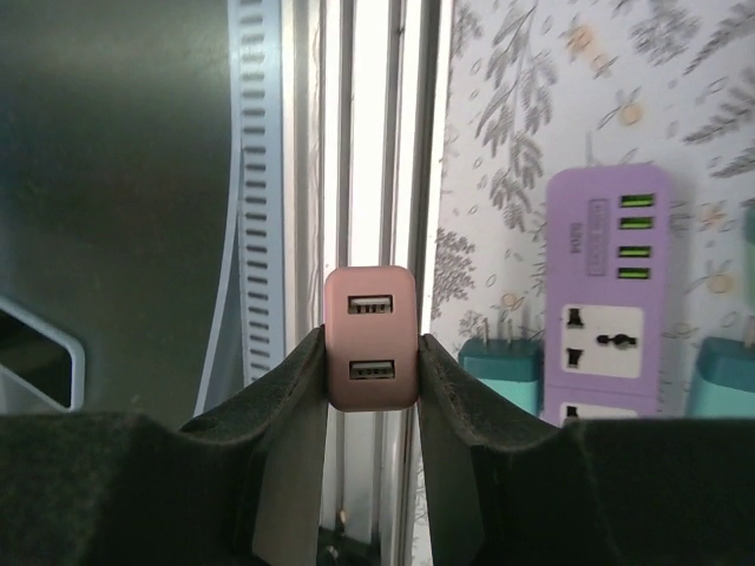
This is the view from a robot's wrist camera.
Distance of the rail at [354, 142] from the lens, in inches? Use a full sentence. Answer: The rail at [354, 142] sits 10.8 inches from the camera.
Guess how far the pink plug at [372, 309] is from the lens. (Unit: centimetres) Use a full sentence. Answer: The camera is separated from the pink plug at [372, 309] by 12.8 centimetres.
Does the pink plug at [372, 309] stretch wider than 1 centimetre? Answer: Yes.
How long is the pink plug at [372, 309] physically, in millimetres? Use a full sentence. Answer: The overall length of the pink plug at [372, 309] works out to 38 millimetres.
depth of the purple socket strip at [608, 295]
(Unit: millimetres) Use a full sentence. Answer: Looking through the camera, the purple socket strip at [608, 295] is about 207 millimetres away.
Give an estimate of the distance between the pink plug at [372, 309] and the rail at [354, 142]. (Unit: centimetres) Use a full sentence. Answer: Taking depth into account, the pink plug at [372, 309] and the rail at [354, 142] are 17.3 centimetres apart.
